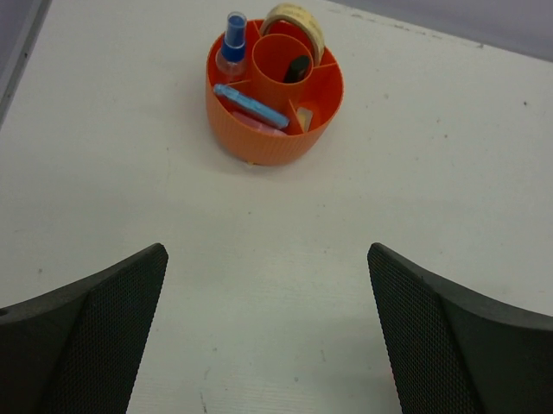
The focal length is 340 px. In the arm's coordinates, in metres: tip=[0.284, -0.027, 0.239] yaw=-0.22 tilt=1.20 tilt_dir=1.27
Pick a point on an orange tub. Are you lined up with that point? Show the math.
Orange tub: at (275, 147)
Where the gripper would land, going straight down: (226, 304)
Offset right in the image ~ 0.037 m
Offset up in the image ~ 0.155 m
Image right, in the arm's axes = (cos(yaw), sin(yaw)) = (cos(-0.22), sin(-0.22)) = (0.976, -0.218)
Image up, in the arm's axes = (-sin(yaw), cos(yaw)) = (0.218, 0.976)
Move = offset right * image right + offset up * image up = 0.037 * (0.976, -0.218) + 0.155 * (0.218, 0.976) = (0.070, 0.143) m
New position = tip + move = (0.284, -0.027) + (0.070, 0.143) = (0.354, 0.116) m
Distance to move = sqrt(0.070**2 + 0.143**2) = 0.159 m
Lined up (within 0.02 m)? 0.159 >= 0.02, so no
